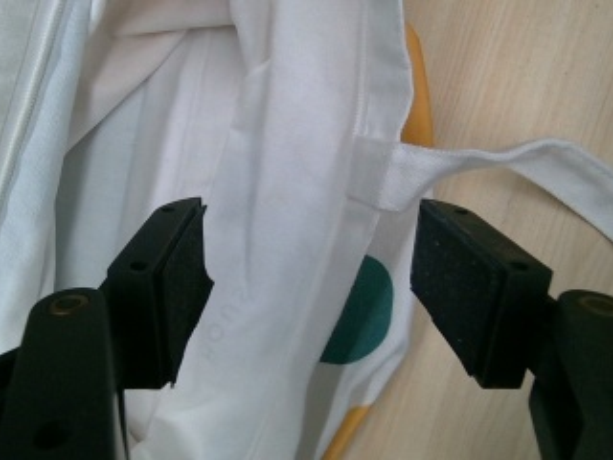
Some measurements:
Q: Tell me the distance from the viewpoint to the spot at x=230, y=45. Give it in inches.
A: about 8.7 in
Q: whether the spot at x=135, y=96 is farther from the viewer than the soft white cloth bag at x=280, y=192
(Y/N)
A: Y
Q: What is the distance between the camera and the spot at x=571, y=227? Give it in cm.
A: about 20.9 cm
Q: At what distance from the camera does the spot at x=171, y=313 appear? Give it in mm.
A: about 81 mm
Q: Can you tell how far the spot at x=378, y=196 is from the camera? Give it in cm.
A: about 14.5 cm
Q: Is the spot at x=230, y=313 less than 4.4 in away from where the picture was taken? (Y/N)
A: N
